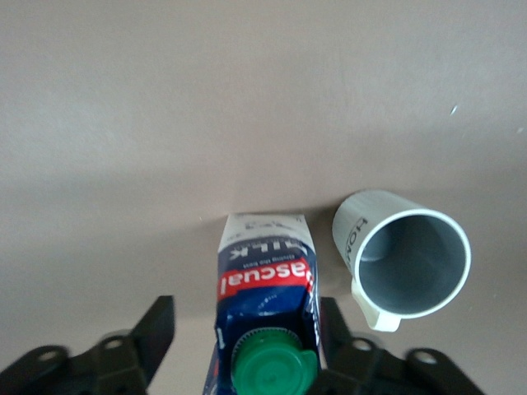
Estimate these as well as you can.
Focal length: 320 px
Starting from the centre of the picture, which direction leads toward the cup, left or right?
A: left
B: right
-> B
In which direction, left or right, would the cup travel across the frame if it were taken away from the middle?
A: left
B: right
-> B
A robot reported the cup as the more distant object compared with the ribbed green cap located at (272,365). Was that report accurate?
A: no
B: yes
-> B
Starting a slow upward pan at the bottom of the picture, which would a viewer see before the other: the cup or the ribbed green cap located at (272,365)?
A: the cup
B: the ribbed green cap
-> B
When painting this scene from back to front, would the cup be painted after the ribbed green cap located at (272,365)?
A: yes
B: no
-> B
